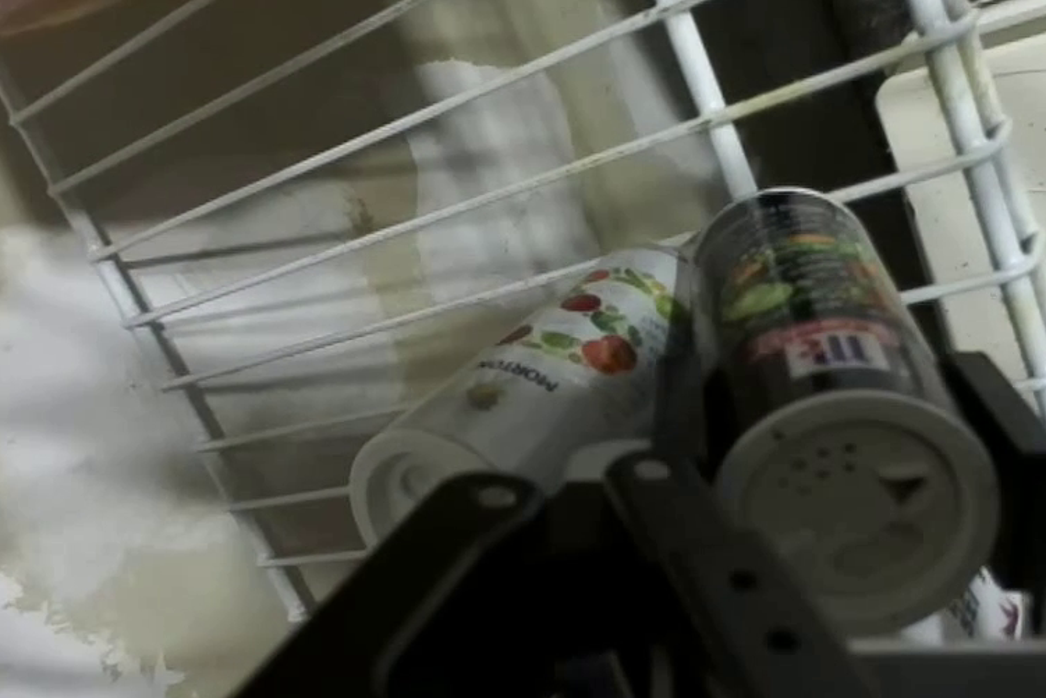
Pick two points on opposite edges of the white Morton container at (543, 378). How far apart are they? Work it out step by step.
Real span ≈ 7.5 cm
Opposite edges: (361, 535), (673, 314)
Span in the image = √((673 − 361)² + (535 − 314)²) = 382 px
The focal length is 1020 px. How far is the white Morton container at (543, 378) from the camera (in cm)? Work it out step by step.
Depth = focal length × real span / span in the image = 1020 × 7.5 / 382 = 20.0 cm
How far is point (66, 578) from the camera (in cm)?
35.9
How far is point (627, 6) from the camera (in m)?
0.728
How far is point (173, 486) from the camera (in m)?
0.393
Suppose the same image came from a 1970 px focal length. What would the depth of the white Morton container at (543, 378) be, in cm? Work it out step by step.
Depth = focal length × real span / span in the image = 1970 × 7.5 / 382 = 38.7 cm
